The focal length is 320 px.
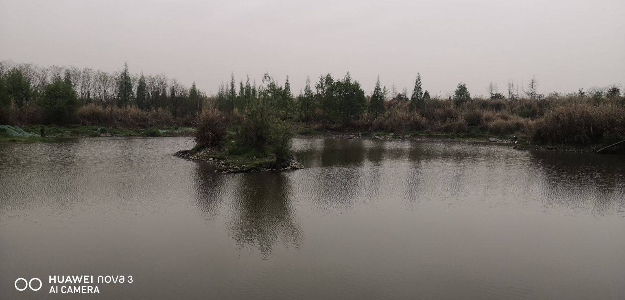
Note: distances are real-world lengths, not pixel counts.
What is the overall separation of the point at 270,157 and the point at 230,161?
156 centimetres

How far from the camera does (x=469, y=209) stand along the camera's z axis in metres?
7.34

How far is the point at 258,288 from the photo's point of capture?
3924 mm

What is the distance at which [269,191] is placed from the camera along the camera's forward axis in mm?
8828

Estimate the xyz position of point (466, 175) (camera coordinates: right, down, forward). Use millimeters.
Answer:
(5645, 917, 11672)

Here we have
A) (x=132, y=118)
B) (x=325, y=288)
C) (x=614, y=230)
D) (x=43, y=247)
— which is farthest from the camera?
(x=132, y=118)

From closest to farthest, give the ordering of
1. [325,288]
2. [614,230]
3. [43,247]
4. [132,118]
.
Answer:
[325,288]
[43,247]
[614,230]
[132,118]

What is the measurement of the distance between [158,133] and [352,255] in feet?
104

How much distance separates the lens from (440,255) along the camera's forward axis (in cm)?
488

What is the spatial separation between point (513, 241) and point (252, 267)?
4455 mm

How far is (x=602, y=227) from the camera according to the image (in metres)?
6.25

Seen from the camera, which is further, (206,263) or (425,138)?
(425,138)

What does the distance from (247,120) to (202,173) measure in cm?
340

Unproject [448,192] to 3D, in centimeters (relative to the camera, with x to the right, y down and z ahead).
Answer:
(385, 119, 903)

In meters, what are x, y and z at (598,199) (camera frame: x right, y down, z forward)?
(7.46, 1.28, 8.30)

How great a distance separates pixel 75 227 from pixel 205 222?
2.25 metres

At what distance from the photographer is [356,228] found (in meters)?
5.98

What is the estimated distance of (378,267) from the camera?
4.48m

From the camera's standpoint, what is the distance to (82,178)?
32.5 ft

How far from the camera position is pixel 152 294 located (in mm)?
3750

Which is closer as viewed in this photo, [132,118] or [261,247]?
[261,247]

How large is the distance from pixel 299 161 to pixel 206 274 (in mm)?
10744

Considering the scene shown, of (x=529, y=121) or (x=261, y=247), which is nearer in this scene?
(x=261, y=247)
